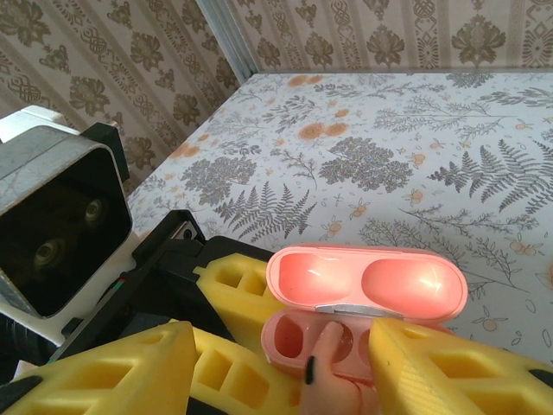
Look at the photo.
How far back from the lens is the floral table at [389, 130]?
45.5 centimetres
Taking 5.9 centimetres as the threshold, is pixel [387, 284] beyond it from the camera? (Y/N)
Y
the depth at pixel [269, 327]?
11.0 centimetres
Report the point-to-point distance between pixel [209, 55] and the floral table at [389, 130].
48.5 centimetres
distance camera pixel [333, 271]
10.7 centimetres
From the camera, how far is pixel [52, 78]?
55.7 centimetres
